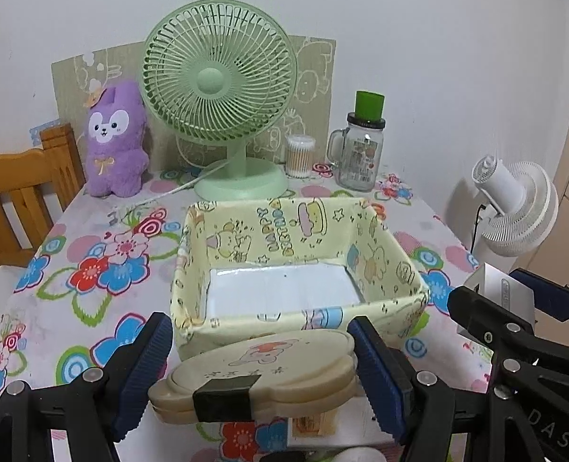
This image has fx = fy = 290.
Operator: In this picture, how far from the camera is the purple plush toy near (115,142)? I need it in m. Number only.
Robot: 0.440
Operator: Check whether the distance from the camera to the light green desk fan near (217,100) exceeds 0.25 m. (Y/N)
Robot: Y.
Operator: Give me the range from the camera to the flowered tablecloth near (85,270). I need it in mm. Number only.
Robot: 326
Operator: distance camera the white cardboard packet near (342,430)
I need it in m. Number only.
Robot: 0.184
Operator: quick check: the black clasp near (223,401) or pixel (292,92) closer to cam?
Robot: black clasp near (223,401)
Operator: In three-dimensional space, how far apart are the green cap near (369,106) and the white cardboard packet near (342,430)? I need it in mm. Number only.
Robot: 476
